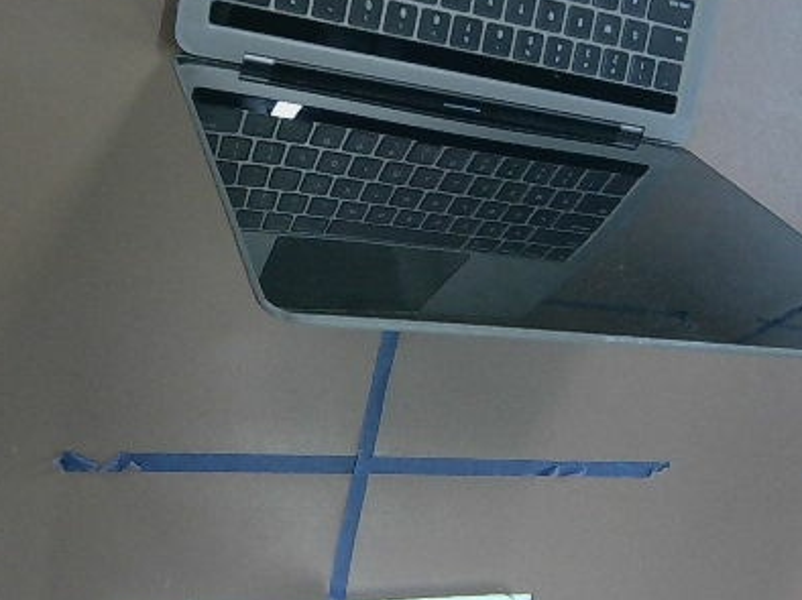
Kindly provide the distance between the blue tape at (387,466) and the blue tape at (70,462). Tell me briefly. Going straight from the blue tape at (387,466) to the blue tape at (70,462) covers 16.8 cm.
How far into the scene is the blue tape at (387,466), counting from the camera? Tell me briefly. Along the camera's viewing axis, the blue tape at (387,466) is 52.0 cm out.
